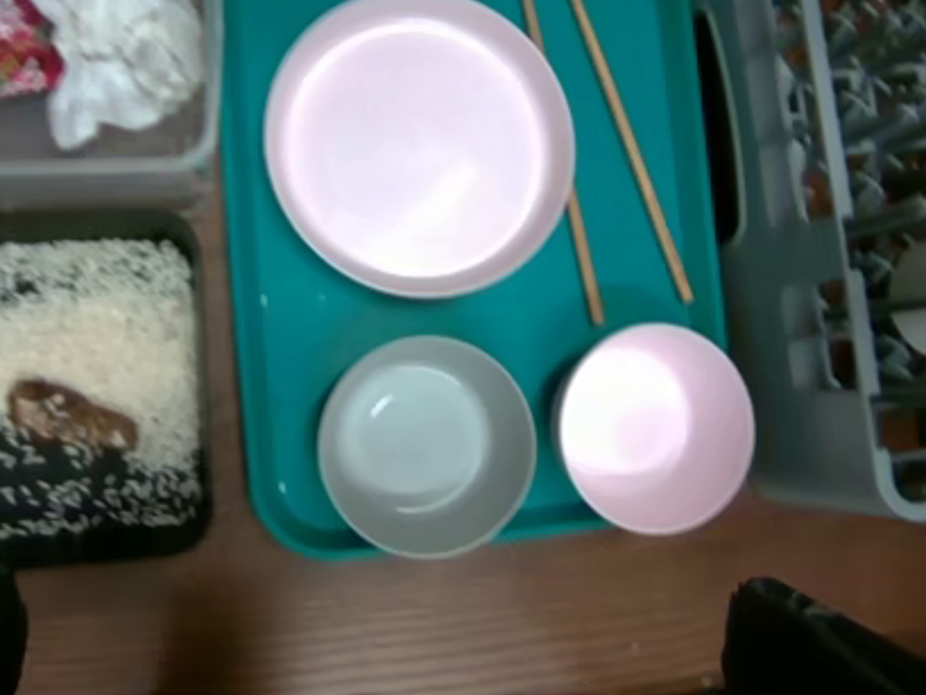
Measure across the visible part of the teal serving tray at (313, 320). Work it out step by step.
Real size ≈ 30.3 cm
Edges: (229, 253), (709, 208)
Size in pixels = sqrt((709 - 229)^2 + (253 - 208)^2) = 482 px
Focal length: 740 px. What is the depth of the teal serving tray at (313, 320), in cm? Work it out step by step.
Depth = focal length * real size / size in pixels = 740 * 30.3 / 482 = 46.5 cm
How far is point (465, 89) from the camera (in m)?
0.456
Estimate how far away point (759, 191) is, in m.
0.439
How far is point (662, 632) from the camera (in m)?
0.464
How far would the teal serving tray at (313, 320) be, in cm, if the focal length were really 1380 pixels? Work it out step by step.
Depth = focal length * real size / size in pixels = 1380 * 30.3 / 482 = 86.8 cm
